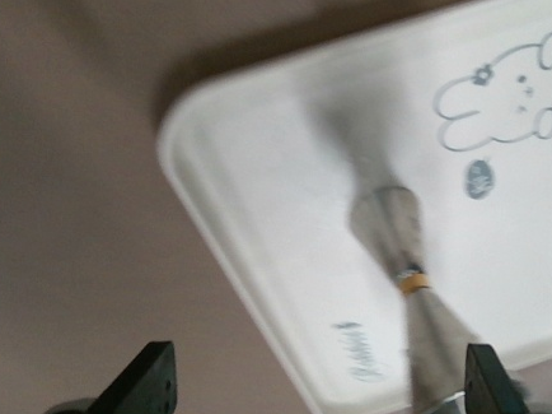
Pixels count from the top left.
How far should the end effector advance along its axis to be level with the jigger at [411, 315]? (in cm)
I'd say 4.7 centimeters.
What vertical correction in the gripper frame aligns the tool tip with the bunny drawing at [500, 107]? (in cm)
It's 9.3 centimeters up in the gripper's frame.
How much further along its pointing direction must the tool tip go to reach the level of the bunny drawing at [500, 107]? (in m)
The bunny drawing at [500, 107]: 0.082 meters.
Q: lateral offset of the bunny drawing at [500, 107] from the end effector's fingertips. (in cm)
Looks like 8.2 centimeters right.
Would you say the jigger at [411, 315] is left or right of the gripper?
Right.
